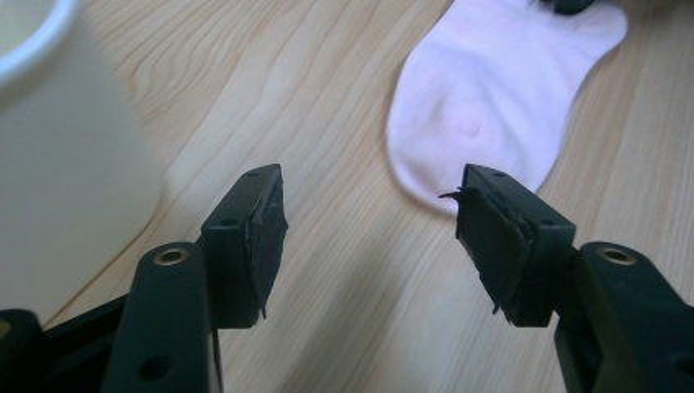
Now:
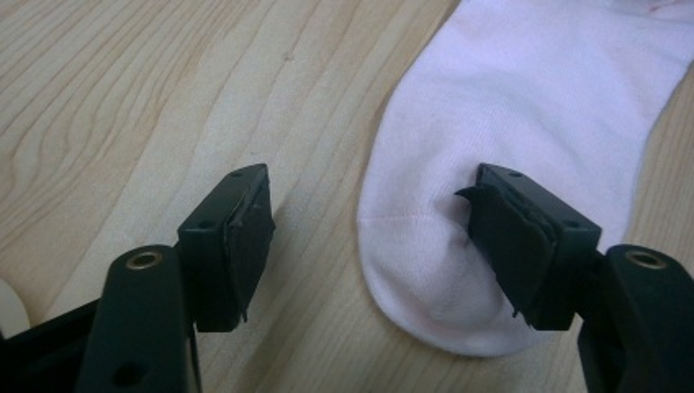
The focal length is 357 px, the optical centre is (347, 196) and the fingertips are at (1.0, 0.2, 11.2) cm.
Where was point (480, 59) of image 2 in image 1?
[464, 44]
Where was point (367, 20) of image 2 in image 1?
[384, 15]
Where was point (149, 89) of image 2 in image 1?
[230, 42]
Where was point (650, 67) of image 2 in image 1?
[573, 62]
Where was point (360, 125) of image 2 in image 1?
[381, 79]
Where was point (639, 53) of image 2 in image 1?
[566, 52]
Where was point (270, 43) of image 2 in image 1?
[316, 22]
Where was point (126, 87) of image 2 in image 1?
[213, 40]
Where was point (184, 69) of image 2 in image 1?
[254, 32]
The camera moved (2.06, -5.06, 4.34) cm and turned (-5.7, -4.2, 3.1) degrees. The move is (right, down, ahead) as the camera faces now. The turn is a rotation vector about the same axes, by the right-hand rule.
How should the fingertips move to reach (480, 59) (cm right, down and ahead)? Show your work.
In image 1: (464, 44)
Lens distortion: small
With the camera's turn undone = (464, 44) rotated by (5.7, 4.2, -3.1) degrees = (490, -12)
Shift in y = -12 − 59 = -71 px
Pixels from centre = -12 − 196 = -208 px
Depth = (focal length × move down − pixels from centre × move ahead) / shift = (357 × (-5.06) − (-208) × 4.34) / (-71) = (-1806.42 − (-902.72)) / (-71) = -903.7 / (-71) = 12.7 cm
Right of the camera = (x − centre x) × depth / focal length = (480 − 347) × 12.7 / 357 = 4.7 cm
Down from the camera = (y − centre y) × depth / focal length = (59 − 196) × 12.7 / 357 = -4.9 cm
Offset = (right, down, depth) − fingertips = (4.7, -4.9, 12.7) − (1.0, 0.2, 11.2) = (3.7, -5.1, 1.5) cm
Is that point where the fingertips would close? no
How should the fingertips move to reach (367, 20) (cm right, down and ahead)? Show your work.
In image 1: (384, 15)
Lens distortion: small
With the camera's turn undone = (384, 15) rotated by (5.7, 4.2, -3.1) degrees = (402, -37)
Shift in y = -37 − 20 = -57 px
Pixels from centre = -37 − 196 = -233 px
Depth = (focal length × move down − pixels from centre × move ahead) / shift = (357 × (-5.06) − (-233) × 4.34) / (-57) = (-1806.42 − (-1011.22)) / (-57) = -795.2 / (-57) = 14.0 cm
Right of the camera = (x − centre x) × depth / focal length = (367 − 347) × 14.0 / 357 = 0.8 cm
Down from the camera = (y − centre y) × depth / focal length = (20 − 196) × 14.0 / 357 = -6.9 cm
Offset = (right, down, depth) − fingertips = (0.8, -6.9, 14.0) − (1.0, 0.2, 11.2) = (-0.2, -7.1, 2.8) cm
Is that point where the fingertips would close? no
